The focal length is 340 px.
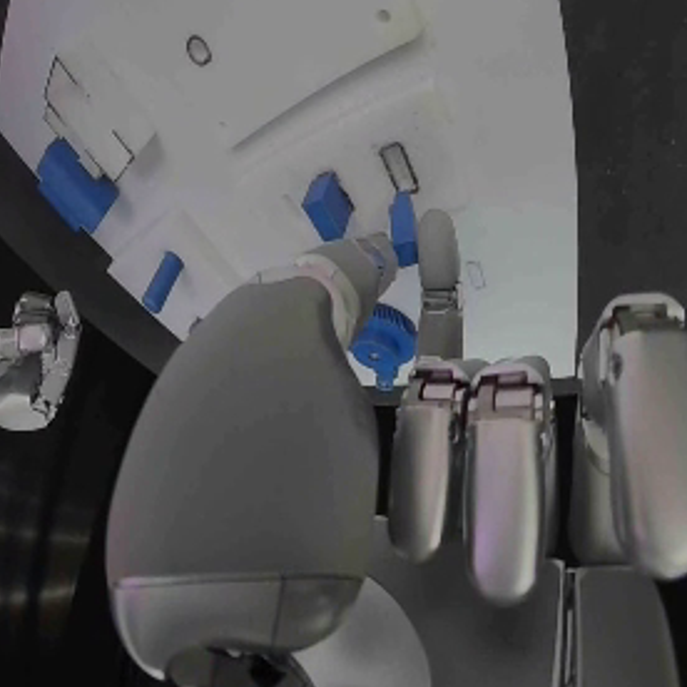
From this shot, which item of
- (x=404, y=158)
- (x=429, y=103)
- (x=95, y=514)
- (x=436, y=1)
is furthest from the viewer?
(x=95, y=514)

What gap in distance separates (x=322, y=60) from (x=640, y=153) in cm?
14.0

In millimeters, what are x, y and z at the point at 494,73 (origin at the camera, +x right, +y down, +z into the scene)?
(55, -81, 101)

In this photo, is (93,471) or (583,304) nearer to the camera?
(583,304)

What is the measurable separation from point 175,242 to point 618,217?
0.895 feet

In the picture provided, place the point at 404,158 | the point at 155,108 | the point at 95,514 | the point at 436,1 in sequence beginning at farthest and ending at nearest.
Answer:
1. the point at 95,514
2. the point at 155,108
3. the point at 404,158
4. the point at 436,1

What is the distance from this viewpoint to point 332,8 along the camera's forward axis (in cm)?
9.5

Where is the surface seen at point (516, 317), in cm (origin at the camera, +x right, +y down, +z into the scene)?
(11.1, -1.3, 19.7)

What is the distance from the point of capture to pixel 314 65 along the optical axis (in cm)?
11.3

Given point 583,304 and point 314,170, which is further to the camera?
point 583,304

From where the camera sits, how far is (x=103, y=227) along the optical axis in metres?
0.259

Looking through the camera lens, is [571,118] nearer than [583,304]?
Yes

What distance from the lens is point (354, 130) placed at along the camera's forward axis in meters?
0.130

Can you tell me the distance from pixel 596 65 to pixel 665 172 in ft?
0.189

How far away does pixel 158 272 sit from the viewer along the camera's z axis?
0.222 m

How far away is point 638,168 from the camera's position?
0.104 m

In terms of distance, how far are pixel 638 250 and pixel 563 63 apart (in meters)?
0.101

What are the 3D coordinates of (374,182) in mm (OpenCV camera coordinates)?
(14, -59, 147)

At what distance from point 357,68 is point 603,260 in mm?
151

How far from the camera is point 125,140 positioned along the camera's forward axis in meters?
0.152

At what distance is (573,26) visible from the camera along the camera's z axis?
80 millimetres

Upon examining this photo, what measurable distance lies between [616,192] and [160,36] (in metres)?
0.218

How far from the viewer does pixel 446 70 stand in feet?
0.350
